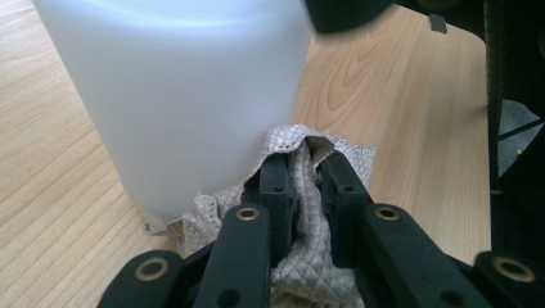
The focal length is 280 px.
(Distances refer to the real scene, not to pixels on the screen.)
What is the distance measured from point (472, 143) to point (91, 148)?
296 millimetres

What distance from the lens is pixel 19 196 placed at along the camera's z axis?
0.494ft

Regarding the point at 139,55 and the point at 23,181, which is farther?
the point at 23,181

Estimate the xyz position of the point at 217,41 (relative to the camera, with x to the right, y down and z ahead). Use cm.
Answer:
(-1.3, -2.7, 6.5)

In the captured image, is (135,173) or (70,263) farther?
(70,263)

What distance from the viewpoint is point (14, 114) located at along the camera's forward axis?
18.1 centimetres

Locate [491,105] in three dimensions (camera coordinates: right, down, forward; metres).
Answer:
(0.207, -0.046, 0.262)

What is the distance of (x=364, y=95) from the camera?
0.255 meters

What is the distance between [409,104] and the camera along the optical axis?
0.259 meters

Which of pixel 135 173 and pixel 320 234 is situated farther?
pixel 135 173

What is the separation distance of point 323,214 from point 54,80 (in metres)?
0.224

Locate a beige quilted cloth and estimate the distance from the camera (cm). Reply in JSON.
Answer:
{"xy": [302, 263], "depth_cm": 7.7}

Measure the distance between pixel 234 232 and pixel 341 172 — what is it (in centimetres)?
4.0

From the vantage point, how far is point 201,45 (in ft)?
0.212

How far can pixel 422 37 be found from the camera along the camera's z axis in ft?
1.132

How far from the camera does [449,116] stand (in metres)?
0.258

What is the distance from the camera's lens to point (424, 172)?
0.211 m

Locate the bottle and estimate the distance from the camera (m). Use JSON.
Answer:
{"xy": [179, 82], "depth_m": 0.071}

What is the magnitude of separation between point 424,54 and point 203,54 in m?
0.331
